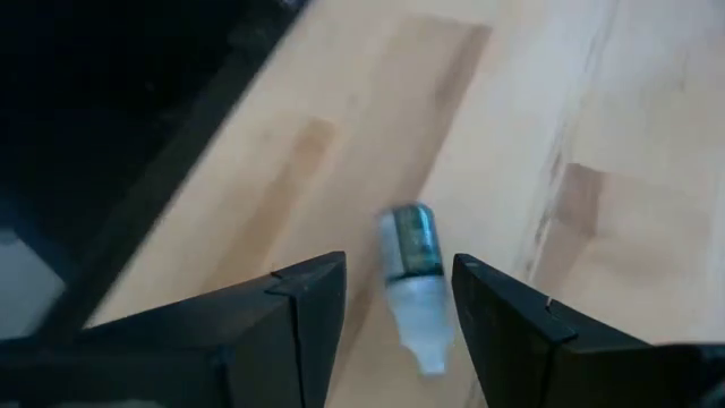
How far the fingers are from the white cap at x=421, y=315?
1.5cm in a straight line.
